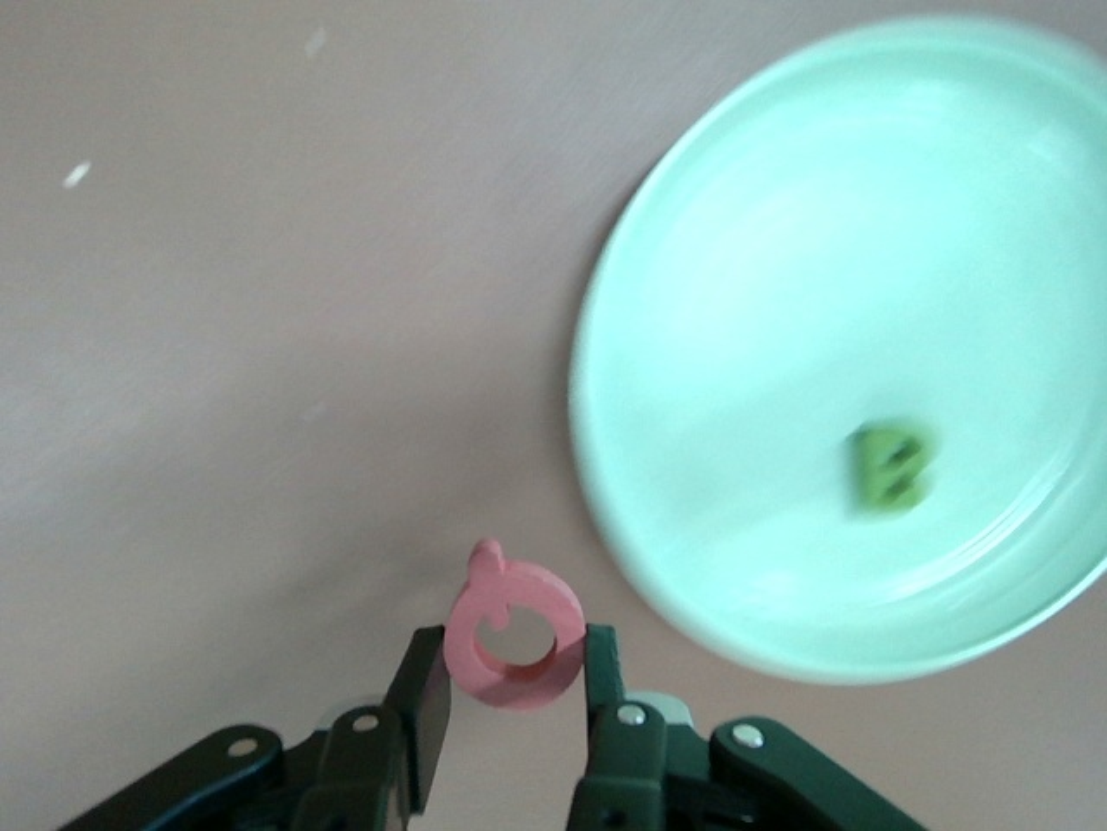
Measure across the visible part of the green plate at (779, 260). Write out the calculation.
True size ≈ 19.9 cm
Edge pixels: (838, 37), (838, 682)
Size in the image = 682 - 37 = 645 px
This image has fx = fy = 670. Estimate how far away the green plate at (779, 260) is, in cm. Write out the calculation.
Distance = focal length × true size / size in the image = 670 × 19.9 / 645 = 20.7 cm
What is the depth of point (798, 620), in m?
0.230
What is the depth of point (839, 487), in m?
0.231
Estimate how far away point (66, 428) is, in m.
0.213
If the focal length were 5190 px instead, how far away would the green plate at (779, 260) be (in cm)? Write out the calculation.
Distance = focal length × true size / size in the image = 5190 × 19.9 / 645 = 160.1 cm
